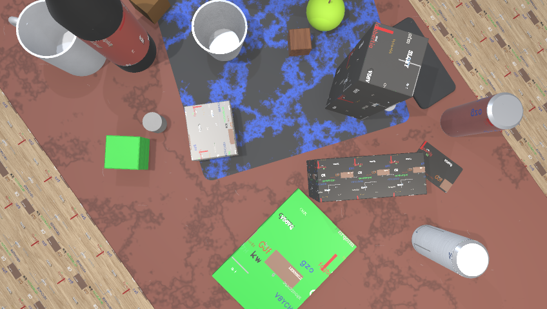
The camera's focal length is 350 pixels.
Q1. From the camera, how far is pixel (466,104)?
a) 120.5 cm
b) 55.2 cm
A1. b) 55.2 cm

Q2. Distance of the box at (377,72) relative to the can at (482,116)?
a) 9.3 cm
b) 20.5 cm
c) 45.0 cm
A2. b) 20.5 cm

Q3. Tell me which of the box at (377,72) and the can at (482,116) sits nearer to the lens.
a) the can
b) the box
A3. b) the box

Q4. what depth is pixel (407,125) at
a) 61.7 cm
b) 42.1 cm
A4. a) 61.7 cm

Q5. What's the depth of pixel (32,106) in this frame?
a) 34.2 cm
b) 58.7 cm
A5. b) 58.7 cm

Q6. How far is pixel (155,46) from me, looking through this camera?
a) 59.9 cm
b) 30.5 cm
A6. a) 59.9 cm

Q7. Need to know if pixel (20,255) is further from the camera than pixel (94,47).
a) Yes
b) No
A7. a) Yes

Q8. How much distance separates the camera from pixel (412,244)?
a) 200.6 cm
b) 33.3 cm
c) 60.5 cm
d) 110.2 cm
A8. c) 60.5 cm

